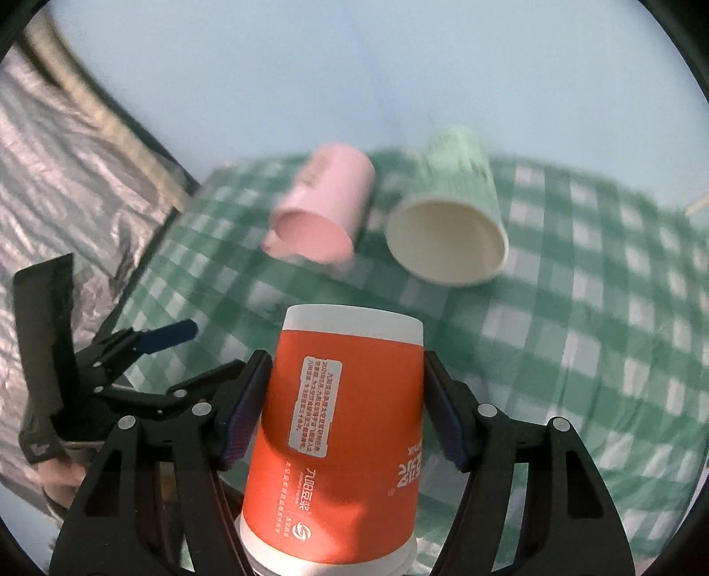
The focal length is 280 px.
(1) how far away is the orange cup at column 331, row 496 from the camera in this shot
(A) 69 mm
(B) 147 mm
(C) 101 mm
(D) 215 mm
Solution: (A)
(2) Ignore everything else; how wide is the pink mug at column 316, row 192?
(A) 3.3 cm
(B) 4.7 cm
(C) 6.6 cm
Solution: (C)
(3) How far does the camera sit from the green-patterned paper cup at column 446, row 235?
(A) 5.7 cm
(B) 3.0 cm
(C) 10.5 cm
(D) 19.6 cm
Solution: (D)
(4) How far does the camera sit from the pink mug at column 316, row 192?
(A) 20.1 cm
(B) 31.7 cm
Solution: (A)
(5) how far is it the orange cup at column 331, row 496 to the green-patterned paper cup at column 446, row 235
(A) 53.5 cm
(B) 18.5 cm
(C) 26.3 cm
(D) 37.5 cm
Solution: (B)
